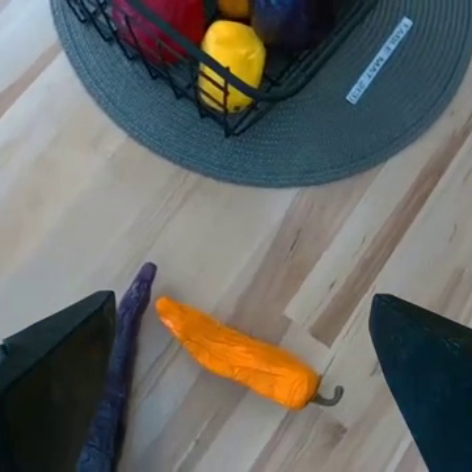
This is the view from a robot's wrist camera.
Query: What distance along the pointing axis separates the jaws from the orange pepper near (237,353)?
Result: I'd say 14.8cm.
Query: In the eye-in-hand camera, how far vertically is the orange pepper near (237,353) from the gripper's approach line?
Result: A correction of 11.5cm down.
